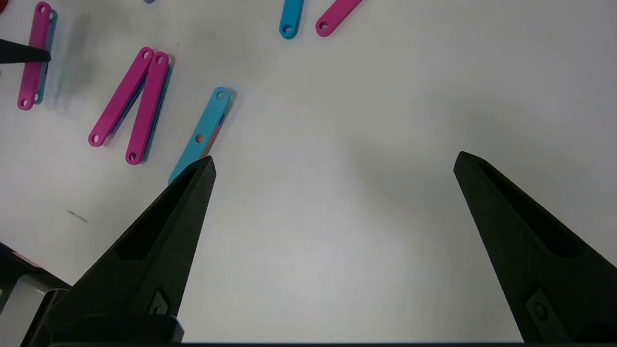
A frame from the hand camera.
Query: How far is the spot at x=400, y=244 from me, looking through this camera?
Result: 28.1 centimetres
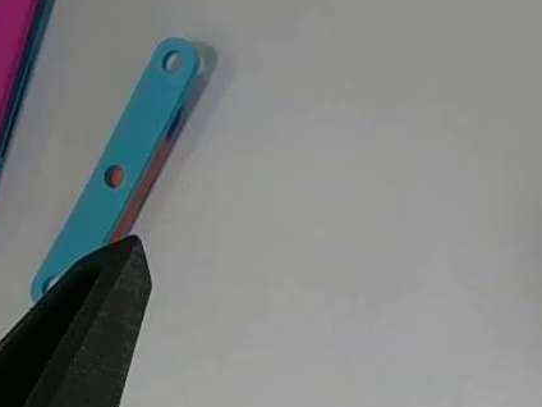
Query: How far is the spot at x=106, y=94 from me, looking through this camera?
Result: 36.5 centimetres
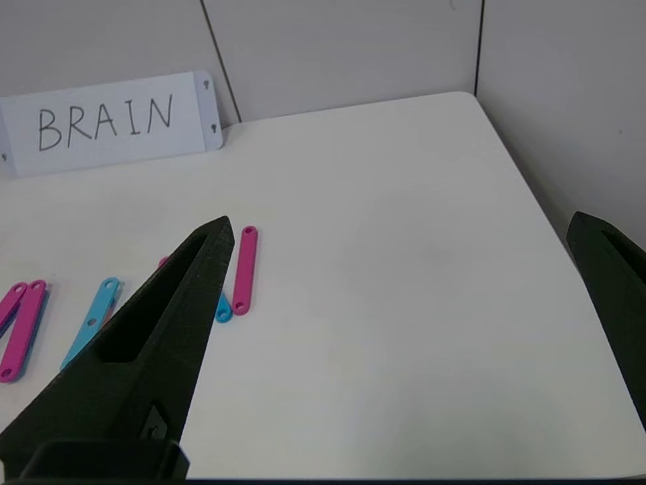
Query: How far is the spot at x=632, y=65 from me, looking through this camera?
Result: 39.6 centimetres
